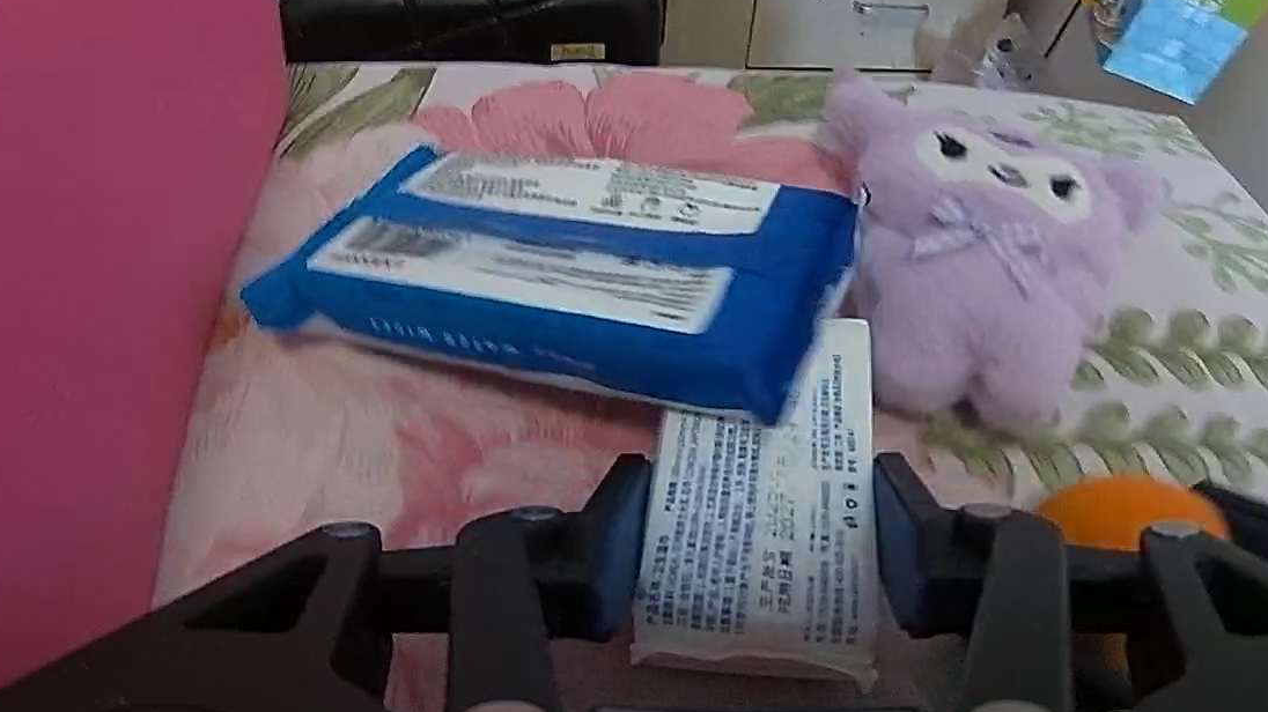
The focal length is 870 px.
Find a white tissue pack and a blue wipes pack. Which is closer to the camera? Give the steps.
White tissue pack: at (765, 531), depth ≈ 13.4 cm
Blue wipes pack: at (568, 277), depth ≈ 16.7 cm
Compare the depths: 13.4 < 16.7
Answer: white tissue pack
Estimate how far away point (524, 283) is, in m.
0.165
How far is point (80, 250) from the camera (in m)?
0.111
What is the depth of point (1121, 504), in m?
0.133
